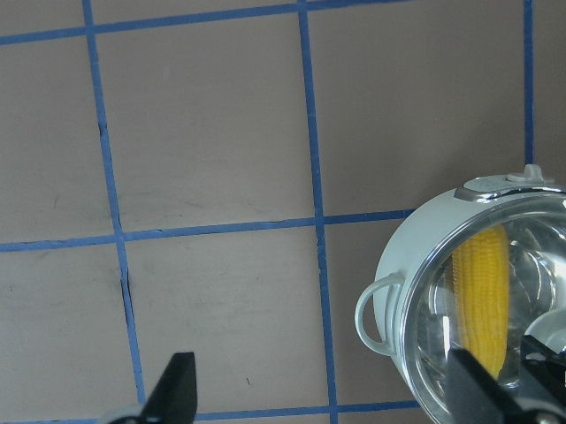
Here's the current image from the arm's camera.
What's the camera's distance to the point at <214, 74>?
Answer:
463 mm
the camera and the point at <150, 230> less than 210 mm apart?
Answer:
No
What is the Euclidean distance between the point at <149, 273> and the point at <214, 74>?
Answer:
247 mm
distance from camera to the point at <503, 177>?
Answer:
397 mm
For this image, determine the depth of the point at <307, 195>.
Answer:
476 mm
